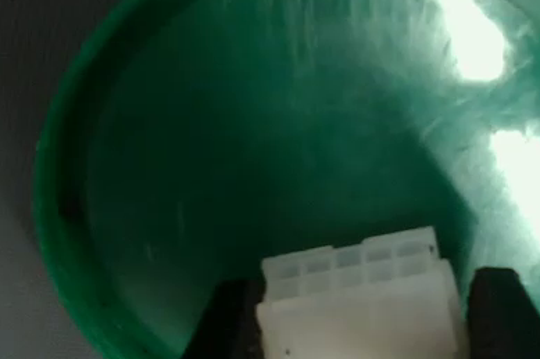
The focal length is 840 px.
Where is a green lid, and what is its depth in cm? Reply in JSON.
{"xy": [339, 149], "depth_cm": 11.9}
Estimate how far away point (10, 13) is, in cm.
11.3
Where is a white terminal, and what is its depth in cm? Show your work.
Pixel: (363, 327)
Endpoints: (265, 349), (462, 320)
Size in the image = √((462 − 265)² + (349 − 320)²) = 199 px
Physical size ≈ 2.7 cm
Depth = focal length × physical size ÷ size in the image = 840 × 2.7 ÷ 199 = 11.4 cm
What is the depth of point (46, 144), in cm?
11.6
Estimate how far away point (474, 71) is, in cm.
11.4
